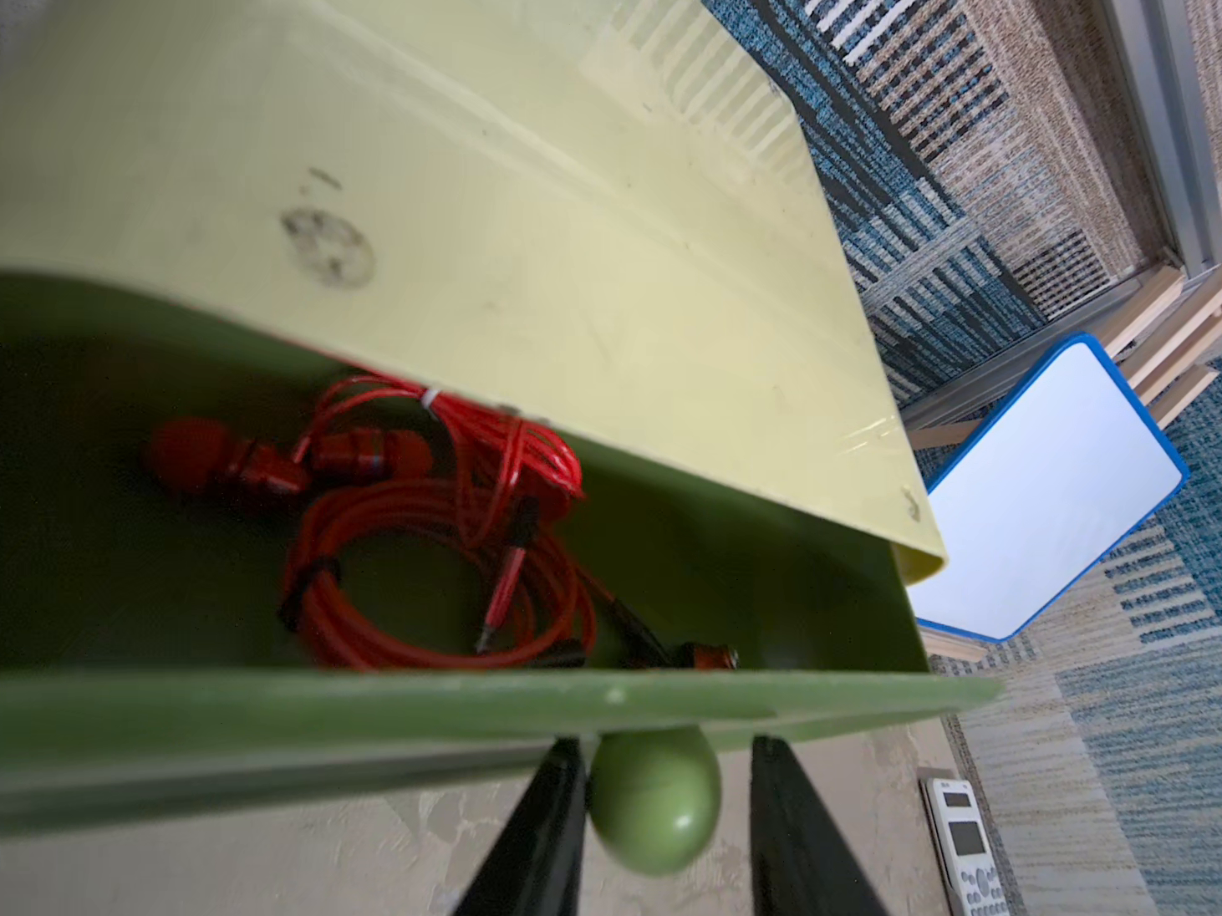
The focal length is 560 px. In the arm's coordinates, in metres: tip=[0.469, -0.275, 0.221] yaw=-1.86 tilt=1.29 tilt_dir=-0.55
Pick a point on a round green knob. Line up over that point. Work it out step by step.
Round green knob: pixel (658, 774)
Spot straight below the gripper: (673, 766)
Offset right in the picture ≈ -0.010 m
Offset up in the picture ≈ -0.004 m
Picture right, in the arm's axes = (cos(yaw), sin(yaw)) = (cos(-1.86), sin(-1.86)) = (-0.285, -0.958)
Picture up, in the arm's axes = (-sin(yaw), cos(yaw)) = (0.958, -0.285)
Move = offset right × picture right + offset up × picture up = -0.010 × (-0.285, -0.958) + (-0.004) × (0.958, -0.285) = (-0.001, 0.011) m
Target = tip + move = (0.469, -0.275) + (-0.001, 0.011) = (0.468, -0.264) m
Length of the move = √((-0.001)² + 0.011²) = 0.011 m
Already lined up (within 0.02 m)? 0.011 < 0.02, so yes
